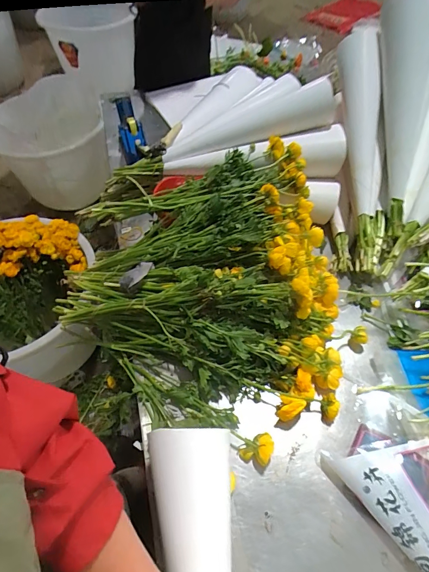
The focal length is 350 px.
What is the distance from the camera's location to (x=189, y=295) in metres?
0.586

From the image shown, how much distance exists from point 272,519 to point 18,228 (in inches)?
47.06

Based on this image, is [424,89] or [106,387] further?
[106,387]

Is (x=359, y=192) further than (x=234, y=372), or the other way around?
(x=359, y=192)

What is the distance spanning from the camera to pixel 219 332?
577mm

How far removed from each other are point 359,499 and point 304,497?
0.075 m

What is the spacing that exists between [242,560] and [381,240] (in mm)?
618

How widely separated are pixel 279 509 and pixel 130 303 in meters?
0.393

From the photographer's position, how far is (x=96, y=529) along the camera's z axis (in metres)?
0.300

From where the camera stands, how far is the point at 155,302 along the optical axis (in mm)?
598

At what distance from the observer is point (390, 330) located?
64.7 cm

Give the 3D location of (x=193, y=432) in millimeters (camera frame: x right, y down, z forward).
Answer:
(-26, 184, 435)

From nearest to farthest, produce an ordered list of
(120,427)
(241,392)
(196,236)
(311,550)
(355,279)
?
(311,550) < (241,392) < (196,236) < (355,279) < (120,427)

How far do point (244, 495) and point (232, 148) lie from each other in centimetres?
67.9

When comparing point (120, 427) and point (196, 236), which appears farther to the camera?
point (120, 427)

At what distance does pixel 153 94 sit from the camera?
1.174 meters

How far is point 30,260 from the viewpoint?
4.162 feet

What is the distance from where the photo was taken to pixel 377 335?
2.135 feet

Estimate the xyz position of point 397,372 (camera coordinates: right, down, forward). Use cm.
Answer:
(31.5, 14.8, 59.4)

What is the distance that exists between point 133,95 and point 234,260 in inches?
36.62

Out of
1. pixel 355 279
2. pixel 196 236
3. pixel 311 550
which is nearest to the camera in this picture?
pixel 311 550

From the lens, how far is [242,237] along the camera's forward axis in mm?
617

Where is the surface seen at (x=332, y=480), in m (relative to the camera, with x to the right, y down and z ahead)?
(0.177, 0.292, 0.519)
